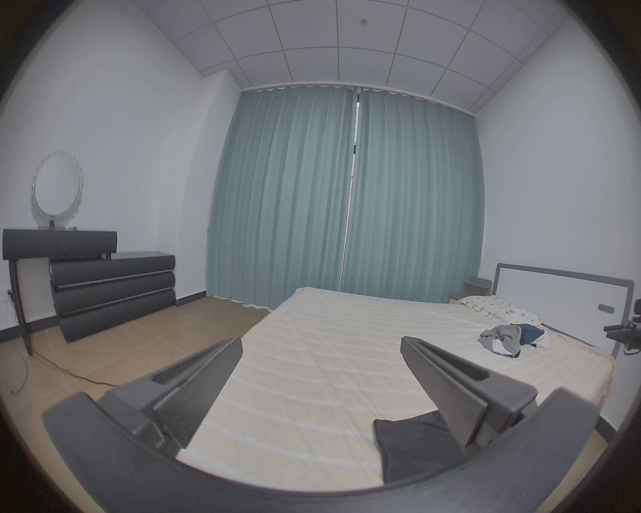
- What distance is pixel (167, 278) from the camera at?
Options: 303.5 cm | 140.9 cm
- 140.9 cm
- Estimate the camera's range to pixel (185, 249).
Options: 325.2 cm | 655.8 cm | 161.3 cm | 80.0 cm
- 161.3 cm
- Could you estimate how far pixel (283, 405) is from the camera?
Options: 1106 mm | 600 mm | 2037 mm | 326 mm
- 326 mm
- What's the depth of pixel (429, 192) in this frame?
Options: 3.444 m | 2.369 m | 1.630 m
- 1.630 m
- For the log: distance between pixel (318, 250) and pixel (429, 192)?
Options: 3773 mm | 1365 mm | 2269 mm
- 1365 mm
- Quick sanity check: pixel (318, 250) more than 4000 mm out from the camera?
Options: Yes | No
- No
